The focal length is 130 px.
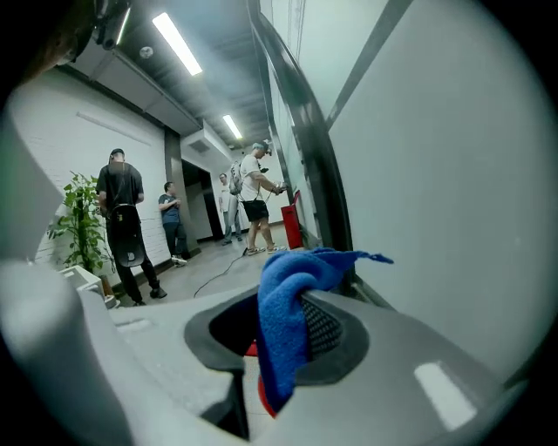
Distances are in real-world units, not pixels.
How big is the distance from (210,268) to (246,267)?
62.6cm

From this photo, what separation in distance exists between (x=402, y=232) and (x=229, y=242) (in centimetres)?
352.1

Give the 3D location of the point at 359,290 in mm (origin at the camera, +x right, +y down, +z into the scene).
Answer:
(339, 289, 482)

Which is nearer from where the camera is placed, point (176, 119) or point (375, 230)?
point (375, 230)

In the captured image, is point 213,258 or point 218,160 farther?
point 218,160

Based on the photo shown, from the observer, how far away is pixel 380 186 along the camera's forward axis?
0.29 m

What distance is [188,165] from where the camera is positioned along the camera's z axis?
3.22 m

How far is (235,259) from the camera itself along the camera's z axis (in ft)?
6.37

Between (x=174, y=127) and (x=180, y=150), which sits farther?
(x=180, y=150)

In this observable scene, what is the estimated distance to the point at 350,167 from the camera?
1.336 feet

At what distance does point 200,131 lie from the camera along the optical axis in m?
2.53

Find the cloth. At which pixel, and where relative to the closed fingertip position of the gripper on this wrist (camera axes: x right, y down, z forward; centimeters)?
(284,314), offset (1.0, 1.2, -2.3)

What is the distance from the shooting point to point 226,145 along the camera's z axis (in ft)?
12.65

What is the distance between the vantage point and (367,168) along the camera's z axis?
31.9cm

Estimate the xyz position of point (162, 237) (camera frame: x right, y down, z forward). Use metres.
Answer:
(-2.317, 0.271, 2.056)

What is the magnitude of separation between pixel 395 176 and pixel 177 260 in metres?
3.10

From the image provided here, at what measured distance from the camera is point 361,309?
6.3 centimetres

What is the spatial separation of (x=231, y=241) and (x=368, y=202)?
3429 mm
